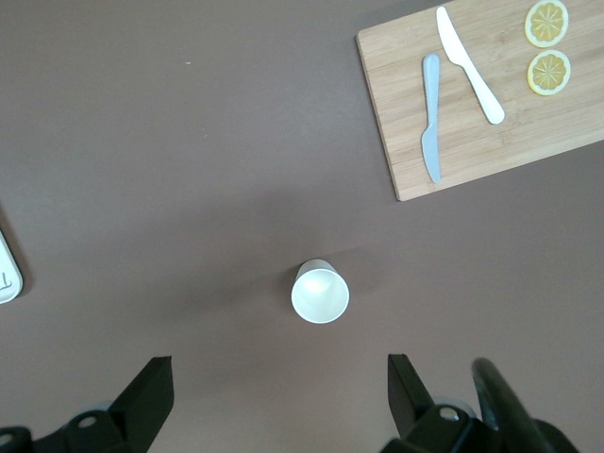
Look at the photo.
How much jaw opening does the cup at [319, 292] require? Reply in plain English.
Around 8.3 centimeters across.
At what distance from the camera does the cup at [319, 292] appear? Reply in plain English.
Approximately 54.6 centimeters.
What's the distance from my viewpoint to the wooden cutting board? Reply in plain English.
That's 51.8 centimeters.
